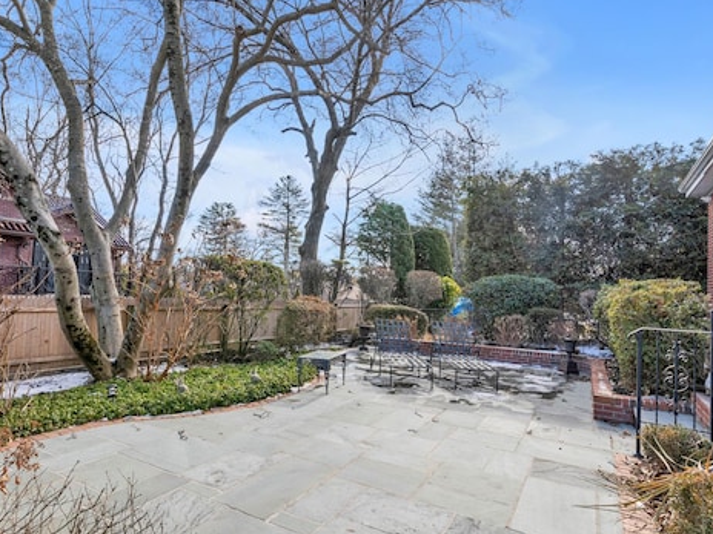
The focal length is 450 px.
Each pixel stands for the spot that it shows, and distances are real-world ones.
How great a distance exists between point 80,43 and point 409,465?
1184 centimetres

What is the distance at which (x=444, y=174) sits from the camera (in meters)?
18.6

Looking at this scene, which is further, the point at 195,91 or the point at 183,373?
the point at 195,91

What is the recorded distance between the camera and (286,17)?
295 inches

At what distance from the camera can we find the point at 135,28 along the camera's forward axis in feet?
29.0

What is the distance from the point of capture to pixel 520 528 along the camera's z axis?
2.85m

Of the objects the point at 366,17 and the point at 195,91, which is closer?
the point at 366,17

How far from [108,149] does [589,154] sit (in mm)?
16072

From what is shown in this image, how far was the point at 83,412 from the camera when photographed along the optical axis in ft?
15.5

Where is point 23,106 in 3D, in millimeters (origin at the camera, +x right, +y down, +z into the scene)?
(-10111, -4864, 13303)

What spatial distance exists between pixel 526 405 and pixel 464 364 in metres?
1.30

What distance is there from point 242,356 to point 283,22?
20.1ft

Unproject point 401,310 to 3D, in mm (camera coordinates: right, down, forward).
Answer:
(1239, 1233, 12647)

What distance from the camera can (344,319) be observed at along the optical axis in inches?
539

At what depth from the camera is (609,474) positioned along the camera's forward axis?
3782 mm

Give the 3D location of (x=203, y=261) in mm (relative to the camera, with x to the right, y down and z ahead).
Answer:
(-2895, -94, 8386)

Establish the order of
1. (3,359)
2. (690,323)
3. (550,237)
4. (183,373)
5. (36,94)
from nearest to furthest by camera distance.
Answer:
(3,359)
(690,323)
(183,373)
(36,94)
(550,237)

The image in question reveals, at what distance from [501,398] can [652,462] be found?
8.63 feet

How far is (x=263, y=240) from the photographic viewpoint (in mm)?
27120

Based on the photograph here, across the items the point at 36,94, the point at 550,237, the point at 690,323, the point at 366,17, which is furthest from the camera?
the point at 550,237

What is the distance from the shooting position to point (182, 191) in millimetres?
7083

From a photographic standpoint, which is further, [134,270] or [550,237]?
[550,237]

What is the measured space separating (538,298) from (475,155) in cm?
418
